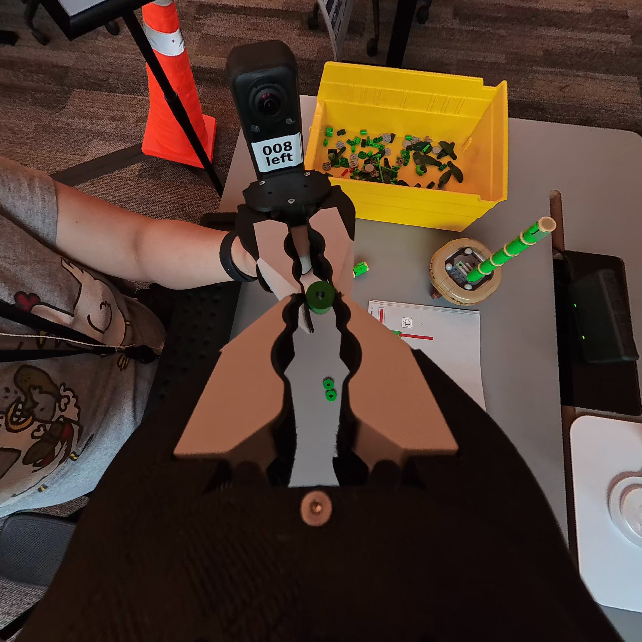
Give me the direct distance from the surface at <149, 352> to the surface at <195, 101>. Report lengths in millimetres.
=> Around 1203 millimetres.
Can you tell how far the surface at <282, 285> is from the camera (millimetres)?
=> Around 171 millimetres.
Looking at this photo, is the surface at <149, 352> or the surface at <270, 476> farther from where the picture was taken?
=> The surface at <149, 352>.
Which sits closer to the camera, the surface at <31, 88> or the surface at <14, 333>, in this frame?
=> The surface at <14, 333>.
I need to know which of the surface at <554, 10> and the surface at <195, 101> is farther from the camera.
=> The surface at <554, 10>.
How far apart, point to point, are the surface at <31, 88> and the surface at <282, 285> (millimetres)?
=> Around 2358 millimetres.
